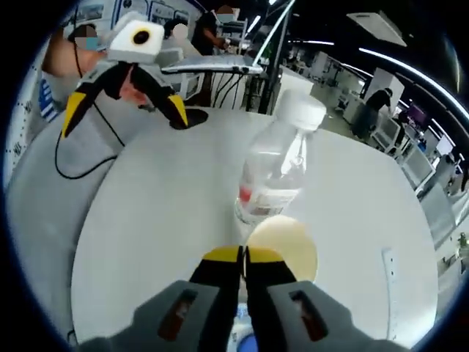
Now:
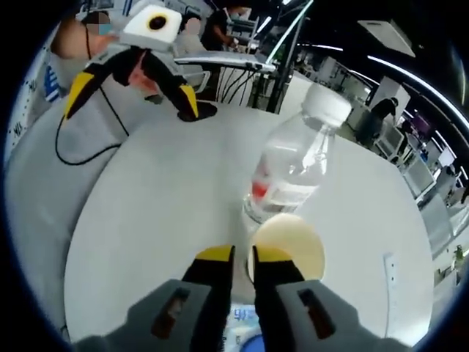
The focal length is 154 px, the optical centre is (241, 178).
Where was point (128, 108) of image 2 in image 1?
[122, 118]
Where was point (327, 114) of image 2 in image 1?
[301, 120]
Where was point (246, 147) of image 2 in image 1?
[237, 150]
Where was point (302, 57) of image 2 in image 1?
[294, 54]
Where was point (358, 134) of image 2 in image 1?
[354, 127]
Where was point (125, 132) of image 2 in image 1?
[121, 143]
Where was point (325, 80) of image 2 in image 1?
[318, 75]
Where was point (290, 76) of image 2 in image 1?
[280, 76]
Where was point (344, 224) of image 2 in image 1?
[338, 221]
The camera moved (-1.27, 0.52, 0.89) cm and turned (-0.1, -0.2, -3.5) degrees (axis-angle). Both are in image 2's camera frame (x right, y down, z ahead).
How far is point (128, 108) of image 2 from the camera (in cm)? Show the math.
In image 1: (122, 118)
Lens distortion: too large to triangulate
Depth by eye ≈ 33.7 cm
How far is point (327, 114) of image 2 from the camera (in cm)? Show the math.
In image 1: (301, 120)
Lens distortion: too large to triangulate
Depth by eye ≈ 7.7 cm
